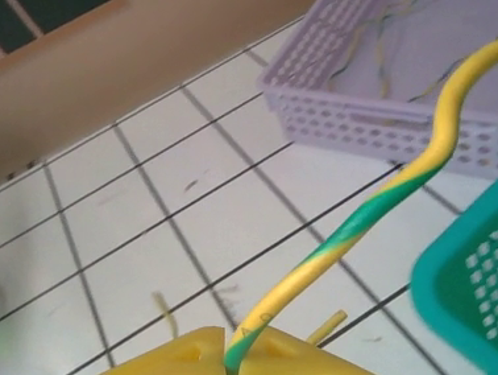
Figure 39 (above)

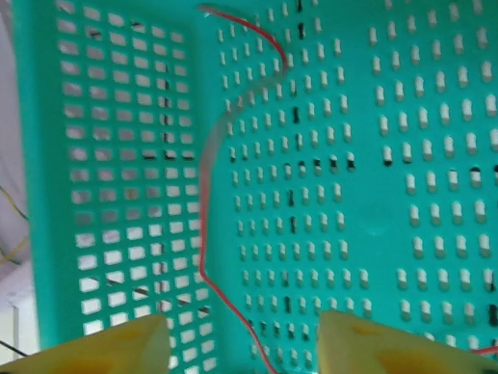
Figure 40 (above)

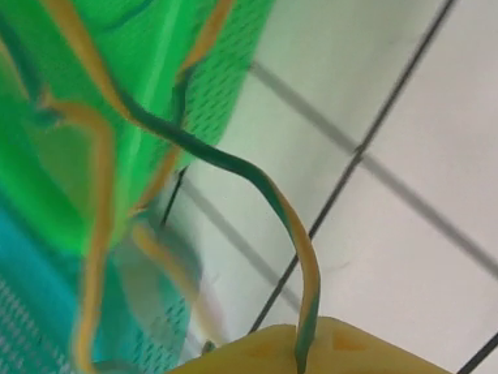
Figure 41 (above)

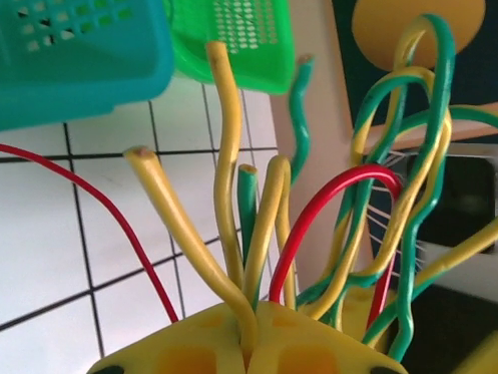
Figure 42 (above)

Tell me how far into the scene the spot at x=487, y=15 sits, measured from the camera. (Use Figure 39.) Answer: The range from the camera to the spot at x=487, y=15 is 58.5 centimeters.
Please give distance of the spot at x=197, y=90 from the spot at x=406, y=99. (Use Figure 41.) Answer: The straight-line distance between the spot at x=197, y=90 and the spot at x=406, y=99 is 9.7 centimeters.
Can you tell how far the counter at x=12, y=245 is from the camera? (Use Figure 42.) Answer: The image puts the counter at x=12, y=245 at a depth of 24.4 centimeters.
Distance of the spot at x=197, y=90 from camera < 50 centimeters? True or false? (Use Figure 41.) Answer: true
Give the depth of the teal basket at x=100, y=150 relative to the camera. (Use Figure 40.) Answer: The range from the camera to the teal basket at x=100, y=150 is 19.4 centimeters.
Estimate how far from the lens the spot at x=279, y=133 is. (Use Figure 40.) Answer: The spot at x=279, y=133 lies at roughly 21.9 centimeters from the camera.
